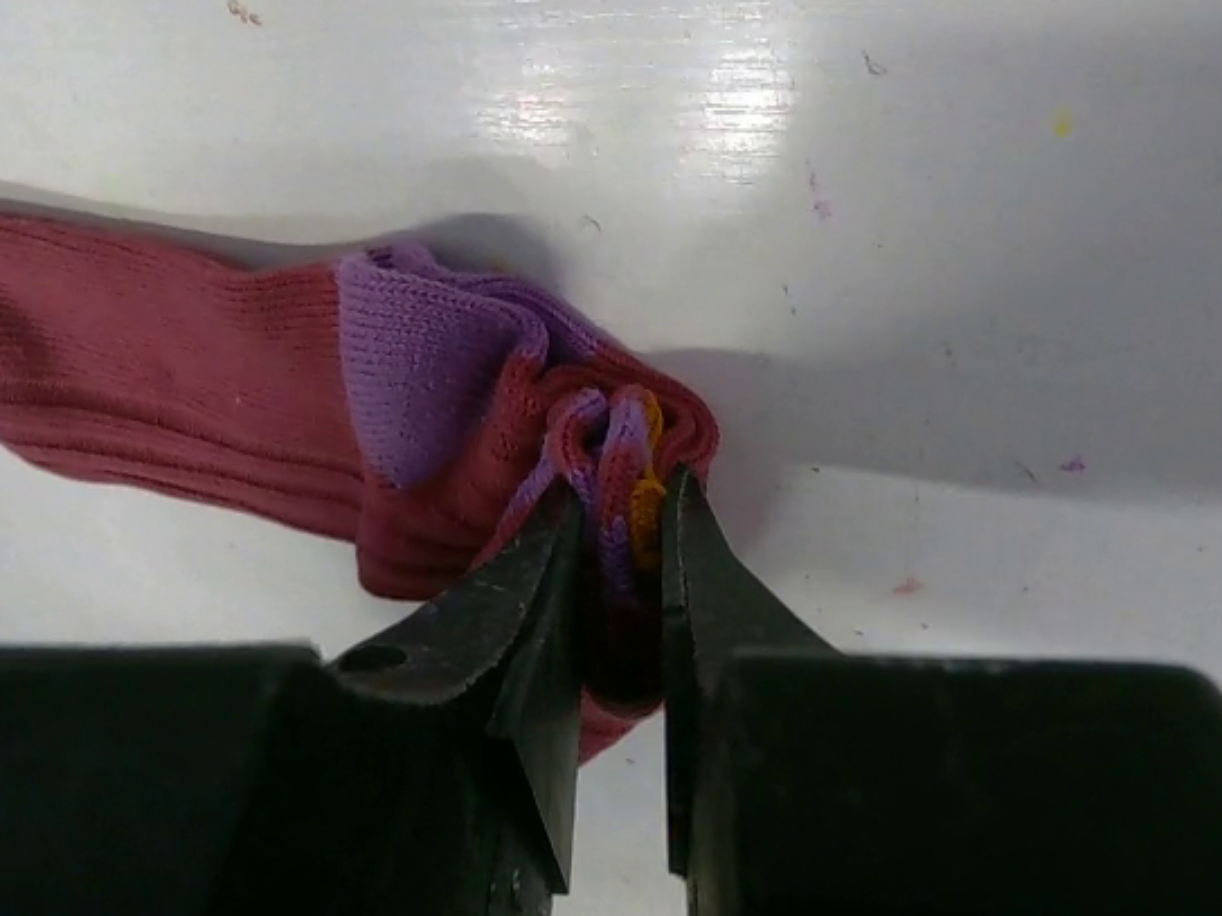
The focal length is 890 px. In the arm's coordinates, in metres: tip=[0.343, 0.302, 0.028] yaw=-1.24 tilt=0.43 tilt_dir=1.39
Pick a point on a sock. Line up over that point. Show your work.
Sock: pixel (390, 401)
Where the gripper would land: (666, 435)
Gap right in the picture ≈ -0.043 m
Gap up in the picture ≈ 0.010 m
Picture right, in the arm's axes = (cos(yaw), sin(yaw)) = (cos(-1.24), sin(-1.24)) = (0.325, -0.946)
Picture up, in the arm's axes = (-sin(yaw), cos(yaw)) = (0.946, 0.325)
Move = gap right × picture right + gap up × picture up = -0.043 × (0.325, -0.946) + 0.010 × (0.946, 0.325) = (-0.005, 0.044) m
Goal = tip + move = (0.343, 0.302) + (-0.005, 0.044) = (0.338, 0.346) m
Length of the move = √((-0.005)² + 0.044²) = 0.044 m
Lined up already (within 0.02 m)? 0.044 ≥ 0.02, so no
